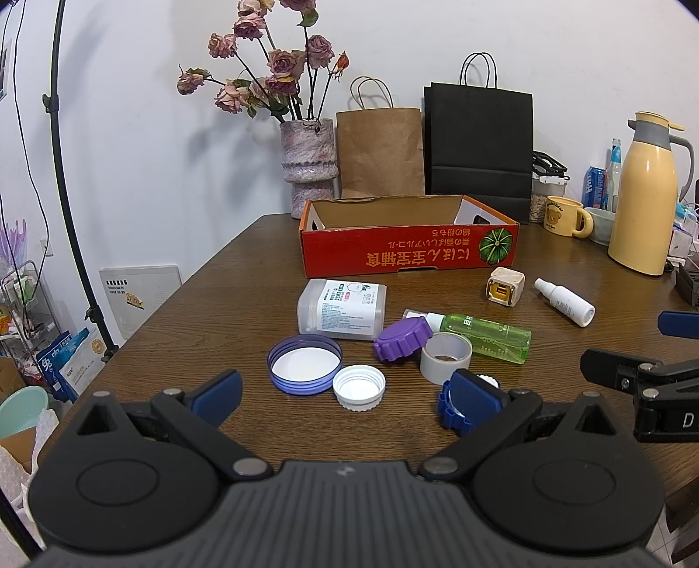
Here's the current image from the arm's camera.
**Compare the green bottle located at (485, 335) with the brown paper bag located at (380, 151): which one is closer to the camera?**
the green bottle

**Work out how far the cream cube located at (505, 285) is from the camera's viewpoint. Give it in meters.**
0.366 metres

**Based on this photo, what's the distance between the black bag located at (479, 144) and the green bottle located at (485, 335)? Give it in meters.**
0.554 metres

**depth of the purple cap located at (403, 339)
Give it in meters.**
0.267 metres

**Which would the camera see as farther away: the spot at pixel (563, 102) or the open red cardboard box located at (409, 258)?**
the spot at pixel (563, 102)

